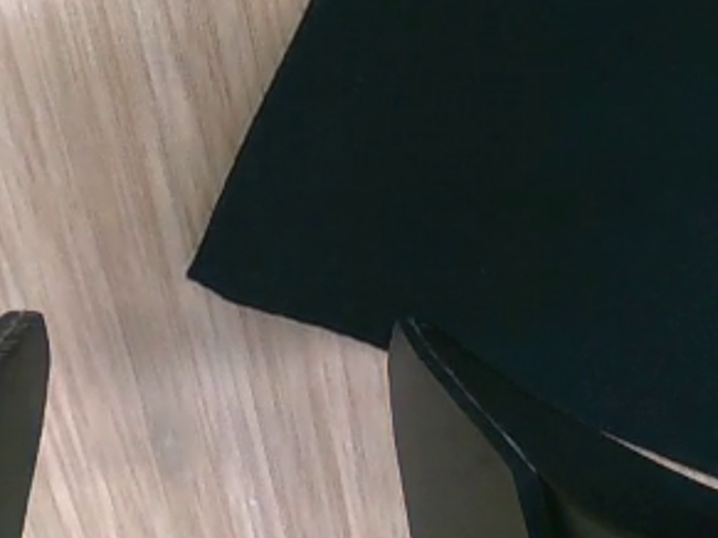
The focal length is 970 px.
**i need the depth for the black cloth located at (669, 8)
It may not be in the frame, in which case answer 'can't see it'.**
Approximately 6.5 inches.

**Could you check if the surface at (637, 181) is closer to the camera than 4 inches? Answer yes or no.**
No.

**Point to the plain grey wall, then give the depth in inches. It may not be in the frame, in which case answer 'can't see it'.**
can't see it

